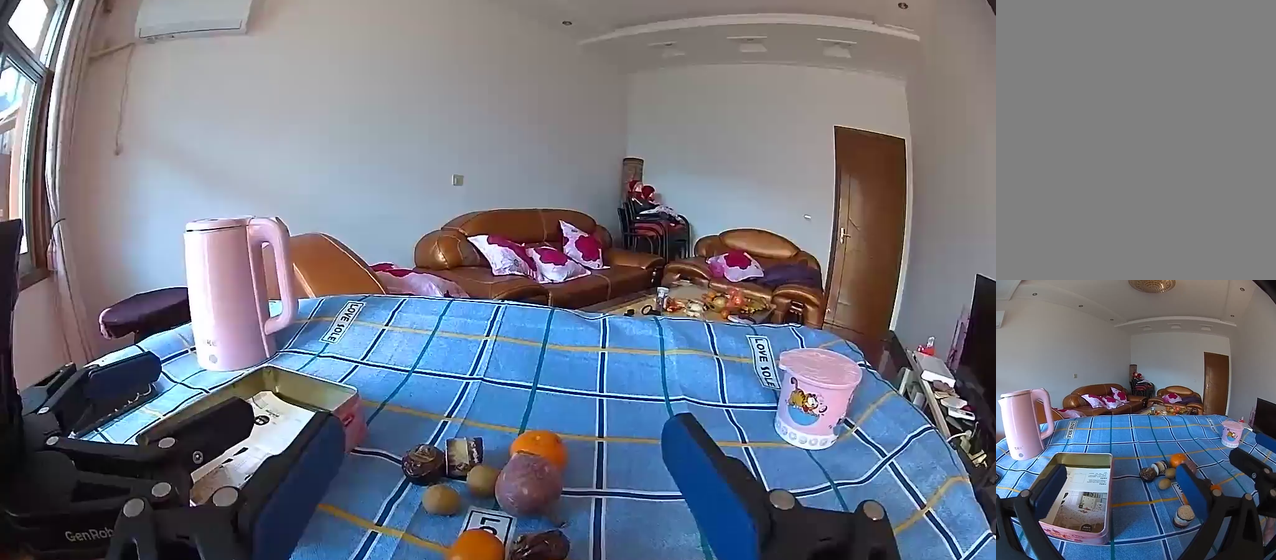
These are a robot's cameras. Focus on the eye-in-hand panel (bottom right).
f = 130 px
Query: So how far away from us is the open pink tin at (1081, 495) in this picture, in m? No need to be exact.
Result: Approximately 0.21 m.
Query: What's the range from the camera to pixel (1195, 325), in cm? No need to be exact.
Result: Estimated at 285 cm.
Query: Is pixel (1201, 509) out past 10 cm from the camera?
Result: No.
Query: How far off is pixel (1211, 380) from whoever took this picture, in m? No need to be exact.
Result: Estimated at 3.66 m.
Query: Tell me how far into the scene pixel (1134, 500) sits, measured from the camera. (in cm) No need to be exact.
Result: I'd say 22 cm.
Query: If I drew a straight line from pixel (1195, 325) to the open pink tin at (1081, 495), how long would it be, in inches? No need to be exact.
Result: The distance is about 174 in.
